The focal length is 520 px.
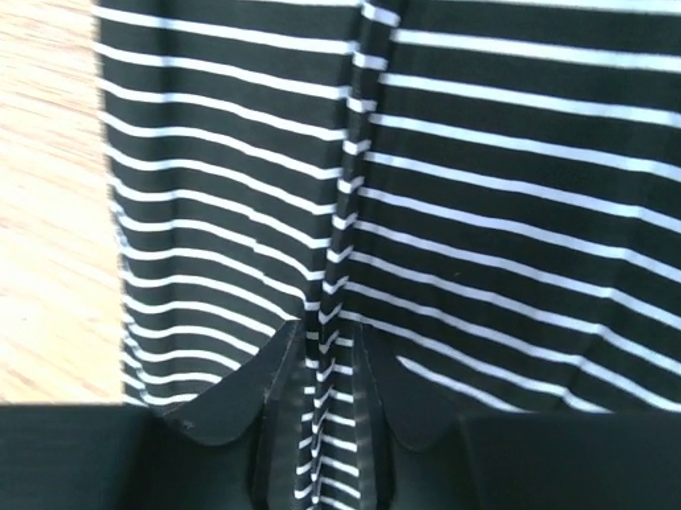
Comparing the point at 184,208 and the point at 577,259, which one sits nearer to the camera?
the point at 577,259

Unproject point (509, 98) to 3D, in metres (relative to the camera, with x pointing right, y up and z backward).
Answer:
(0.036, 0.033, -0.110)

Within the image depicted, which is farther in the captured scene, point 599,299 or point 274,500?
point 599,299

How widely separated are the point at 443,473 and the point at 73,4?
18.4cm

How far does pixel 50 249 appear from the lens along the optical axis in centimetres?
21.4

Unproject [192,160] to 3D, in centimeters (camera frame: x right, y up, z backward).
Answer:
(-4.2, 2.6, -14.5)

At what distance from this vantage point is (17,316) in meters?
0.246

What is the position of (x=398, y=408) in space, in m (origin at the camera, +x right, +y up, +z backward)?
(0.009, -0.024, -0.081)

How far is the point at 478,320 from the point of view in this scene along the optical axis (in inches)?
5.18

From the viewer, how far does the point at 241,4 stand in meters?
0.124

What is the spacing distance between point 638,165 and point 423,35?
0.052 m

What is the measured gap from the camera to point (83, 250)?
0.204 metres

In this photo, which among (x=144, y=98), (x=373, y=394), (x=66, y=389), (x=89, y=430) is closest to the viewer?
(x=89, y=430)

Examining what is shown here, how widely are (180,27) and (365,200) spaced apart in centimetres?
6.4

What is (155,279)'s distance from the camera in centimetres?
16.2

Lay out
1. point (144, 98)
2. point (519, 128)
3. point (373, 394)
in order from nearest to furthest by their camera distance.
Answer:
point (373, 394) < point (519, 128) < point (144, 98)

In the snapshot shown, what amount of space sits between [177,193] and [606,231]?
0.112m

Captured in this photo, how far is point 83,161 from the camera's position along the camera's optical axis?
18.7cm

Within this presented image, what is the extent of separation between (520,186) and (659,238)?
1.17 inches

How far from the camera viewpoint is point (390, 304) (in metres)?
0.140

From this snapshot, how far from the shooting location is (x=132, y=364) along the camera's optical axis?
0.184 m
